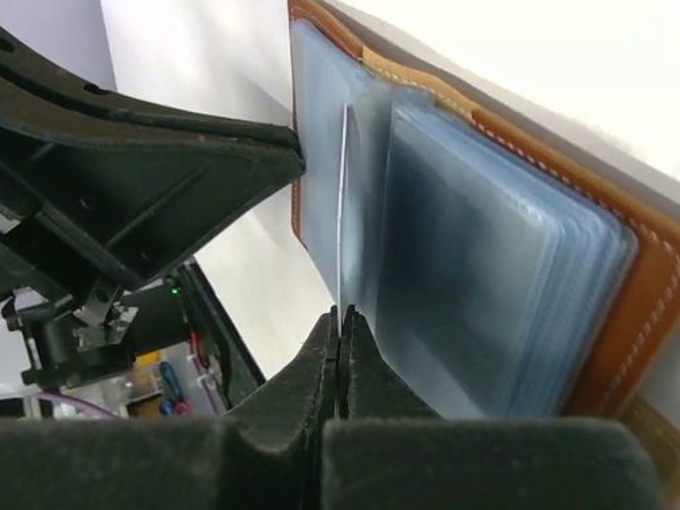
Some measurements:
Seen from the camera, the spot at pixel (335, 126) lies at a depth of 0.162 metres.
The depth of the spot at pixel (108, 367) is 0.478 metres.
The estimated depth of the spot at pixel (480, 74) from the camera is 0.122 metres.
